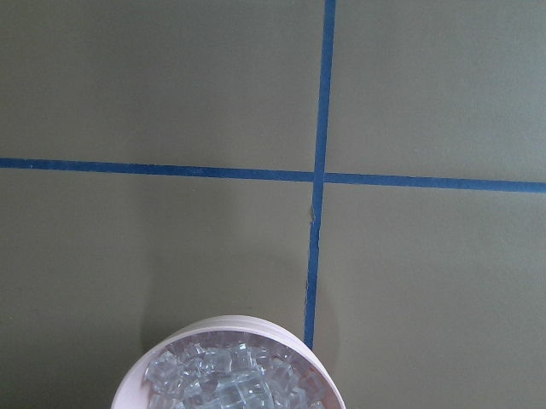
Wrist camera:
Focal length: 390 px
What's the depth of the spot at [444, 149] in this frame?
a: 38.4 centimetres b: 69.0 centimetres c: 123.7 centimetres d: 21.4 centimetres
a
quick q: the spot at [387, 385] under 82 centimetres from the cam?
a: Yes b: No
a
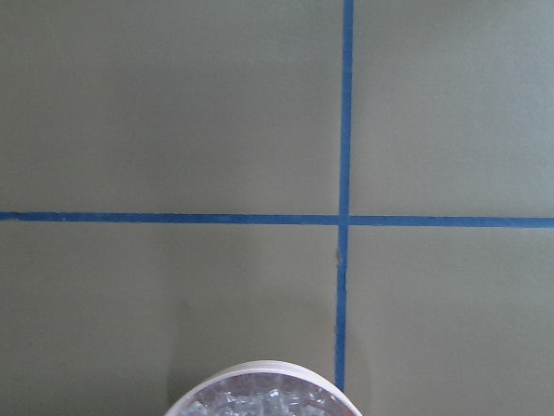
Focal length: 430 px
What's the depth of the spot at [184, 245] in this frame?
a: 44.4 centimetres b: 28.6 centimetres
a
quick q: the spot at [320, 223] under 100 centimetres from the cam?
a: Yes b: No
a
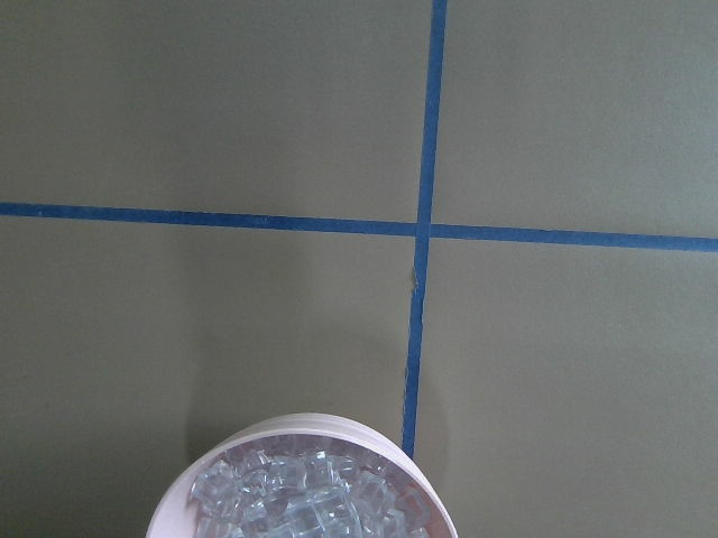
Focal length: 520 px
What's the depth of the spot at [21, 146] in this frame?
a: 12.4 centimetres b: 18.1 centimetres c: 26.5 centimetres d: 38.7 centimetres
d
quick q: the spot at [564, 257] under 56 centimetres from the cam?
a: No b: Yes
b
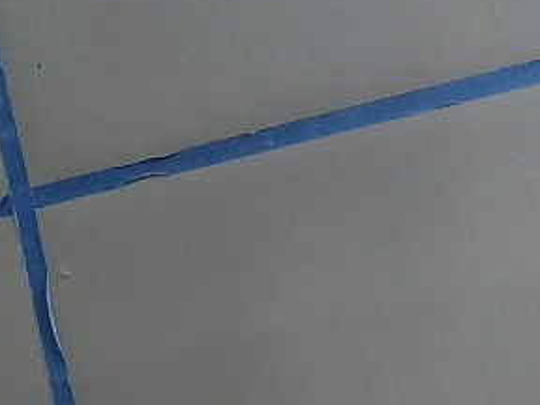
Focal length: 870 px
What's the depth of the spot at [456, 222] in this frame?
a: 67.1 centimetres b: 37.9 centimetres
b
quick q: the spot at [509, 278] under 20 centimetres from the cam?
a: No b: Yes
a
